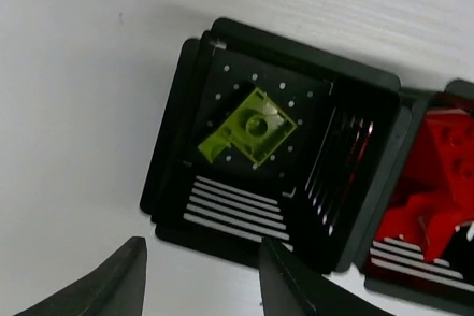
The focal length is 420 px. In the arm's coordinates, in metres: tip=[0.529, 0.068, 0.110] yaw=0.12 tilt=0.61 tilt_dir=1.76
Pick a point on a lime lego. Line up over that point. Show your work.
Lime lego: at (252, 131)
Spot straight below the gripper: (208, 203)
Gap right in the image ~ 0.023 m
Gap up in the image ~ 0.024 m
Image right, in the arm's axes = (cos(yaw), sin(yaw)) = (cos(0.12), sin(0.12)) = (0.993, 0.120)
Image up, in the arm's axes = (-sin(yaw), cos(yaw)) = (-0.120, 0.993)
Move = gap right * image right + gap up * image up = 0.023 * (0.993, 0.120) + 0.024 * (-0.120, 0.993) = (0.020, 0.027) m
New position = tip + move = (0.529, 0.068) + (0.020, 0.027) = (0.549, 0.095) m
Distance to move = sqrt(0.020**2 + 0.027**2) = 0.034 m
Lined up to begin with (within 0.02 m)? 0.034 >= 0.02, so no
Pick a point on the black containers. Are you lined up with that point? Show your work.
Black containers: at (287, 49)
Spot straight below the gripper: (208, 203)
Gap right in the image ~ 0.030 m
Gap up in the image ~ 0.065 m
Image right, in the arm's axes = (cos(yaw), sin(yaw)) = (cos(0.12), sin(0.12)) = (0.993, 0.120)
Image up, in the arm's axes = (-sin(yaw), cos(yaw)) = (-0.120, 0.993)
Move = gap right * image right + gap up * image up = 0.030 * (0.993, 0.120) + 0.065 * (-0.120, 0.993) = (0.022, 0.068) m
New position = tip + move = (0.529, 0.068) + (0.022, 0.068) = (0.551, 0.136) m
Distance to move = sqrt(0.022**2 + 0.068**2) = 0.071 m
Lined up (within 0.02 m)? 0.071 >= 0.02, so no
